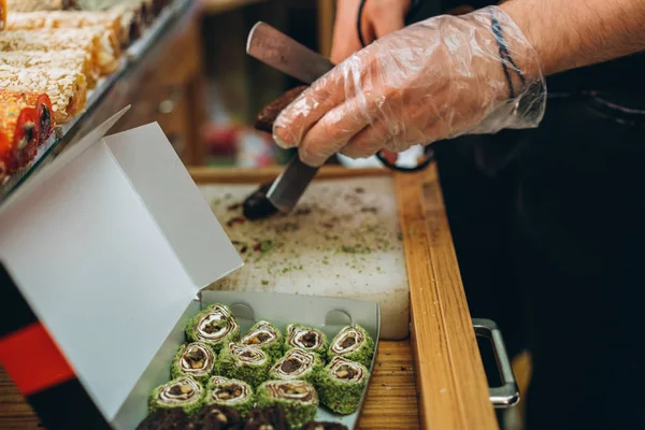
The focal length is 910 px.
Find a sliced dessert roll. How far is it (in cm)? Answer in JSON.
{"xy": [69, 23], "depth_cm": 74.4}
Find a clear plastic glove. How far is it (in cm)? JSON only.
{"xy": [419, 90], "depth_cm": 65.0}
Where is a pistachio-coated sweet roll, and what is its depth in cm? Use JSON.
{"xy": [342, 385], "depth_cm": 57.3}
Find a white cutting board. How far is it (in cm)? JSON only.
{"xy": [323, 246], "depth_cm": 72.5}
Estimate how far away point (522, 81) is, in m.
0.66
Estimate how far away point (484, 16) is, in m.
0.66
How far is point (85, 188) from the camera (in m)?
0.58
